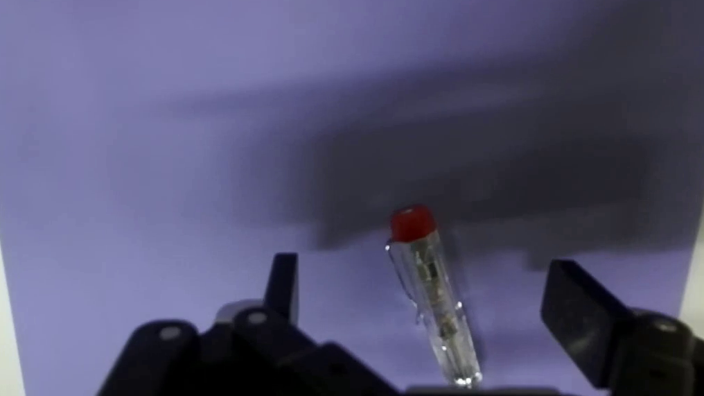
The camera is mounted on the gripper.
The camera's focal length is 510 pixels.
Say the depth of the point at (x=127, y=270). 197 mm
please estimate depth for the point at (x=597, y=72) 176 mm
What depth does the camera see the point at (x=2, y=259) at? 197 mm
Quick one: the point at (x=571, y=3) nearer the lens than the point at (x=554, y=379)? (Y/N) Y
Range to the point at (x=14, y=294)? 201 mm
